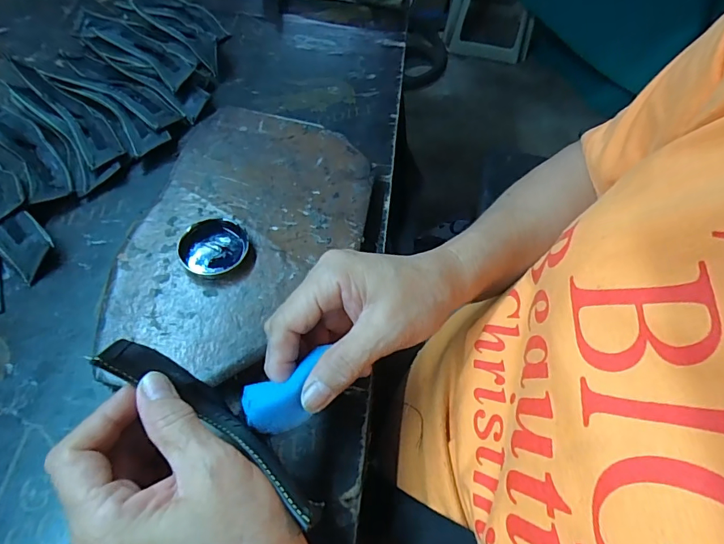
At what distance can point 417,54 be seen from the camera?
1672 millimetres

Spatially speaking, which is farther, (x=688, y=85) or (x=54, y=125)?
(x=54, y=125)

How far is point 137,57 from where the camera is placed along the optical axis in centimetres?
47.2

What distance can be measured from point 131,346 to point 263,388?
6.9 cm

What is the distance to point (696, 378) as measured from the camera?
0.156 metres

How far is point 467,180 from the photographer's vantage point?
1.391 meters

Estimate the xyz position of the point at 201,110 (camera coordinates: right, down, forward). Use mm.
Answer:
(-162, -163, 441)

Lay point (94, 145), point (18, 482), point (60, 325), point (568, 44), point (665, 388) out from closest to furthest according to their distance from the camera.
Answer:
point (665, 388) < point (18, 482) < point (60, 325) < point (94, 145) < point (568, 44)

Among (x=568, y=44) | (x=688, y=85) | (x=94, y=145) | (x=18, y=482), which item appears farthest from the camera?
(x=568, y=44)

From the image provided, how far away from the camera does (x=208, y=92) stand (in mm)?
452

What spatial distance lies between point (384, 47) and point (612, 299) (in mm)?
431

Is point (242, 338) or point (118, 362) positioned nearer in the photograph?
point (118, 362)

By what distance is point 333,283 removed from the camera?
235 mm

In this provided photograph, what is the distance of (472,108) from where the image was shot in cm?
157.9

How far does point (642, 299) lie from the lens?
182mm

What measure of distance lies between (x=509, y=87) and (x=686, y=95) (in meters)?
1.541

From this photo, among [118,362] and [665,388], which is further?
[118,362]

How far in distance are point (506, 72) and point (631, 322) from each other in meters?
1.686

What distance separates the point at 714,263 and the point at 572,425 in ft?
0.270

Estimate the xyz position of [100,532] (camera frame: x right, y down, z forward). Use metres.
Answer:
(-0.100, 0.099, 0.166)

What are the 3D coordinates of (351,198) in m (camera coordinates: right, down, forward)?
(-0.009, -0.061, 0.366)

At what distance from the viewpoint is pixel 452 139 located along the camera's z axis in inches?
59.03

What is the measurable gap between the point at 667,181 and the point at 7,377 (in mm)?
404
